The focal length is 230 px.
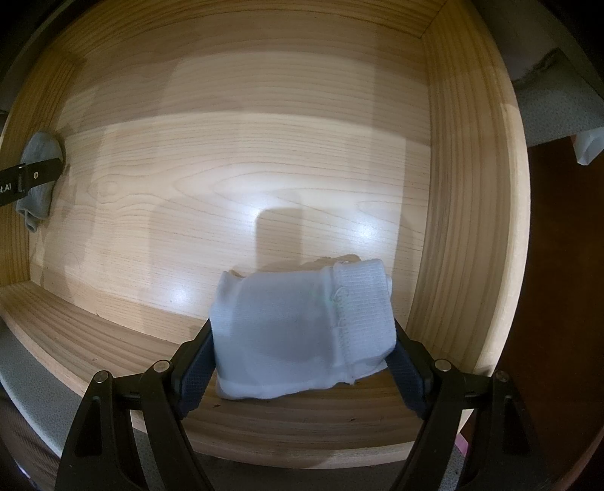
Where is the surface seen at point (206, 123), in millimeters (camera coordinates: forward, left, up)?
(135, 67, 90)

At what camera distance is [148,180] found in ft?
0.441

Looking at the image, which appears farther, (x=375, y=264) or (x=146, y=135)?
(x=146, y=135)

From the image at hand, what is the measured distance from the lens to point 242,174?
13.9cm

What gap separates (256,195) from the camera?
0.463 feet

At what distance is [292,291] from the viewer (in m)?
0.102

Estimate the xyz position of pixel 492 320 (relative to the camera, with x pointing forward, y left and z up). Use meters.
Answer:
(0.078, -0.091, -0.033)

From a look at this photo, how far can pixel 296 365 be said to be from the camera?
0.310ft

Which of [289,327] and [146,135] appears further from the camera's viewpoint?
[146,135]

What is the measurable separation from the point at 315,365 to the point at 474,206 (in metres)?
0.119

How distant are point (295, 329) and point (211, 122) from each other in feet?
0.468

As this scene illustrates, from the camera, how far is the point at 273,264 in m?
0.145

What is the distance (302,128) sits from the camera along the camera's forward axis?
5.44 inches

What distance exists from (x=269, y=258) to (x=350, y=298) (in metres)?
0.065

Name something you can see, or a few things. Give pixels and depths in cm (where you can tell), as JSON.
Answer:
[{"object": "grey garment", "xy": [38, 151]}, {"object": "folded white garment", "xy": [287, 325], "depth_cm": 9.7}]

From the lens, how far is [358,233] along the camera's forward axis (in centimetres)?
14.7

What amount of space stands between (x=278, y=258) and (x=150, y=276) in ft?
0.313
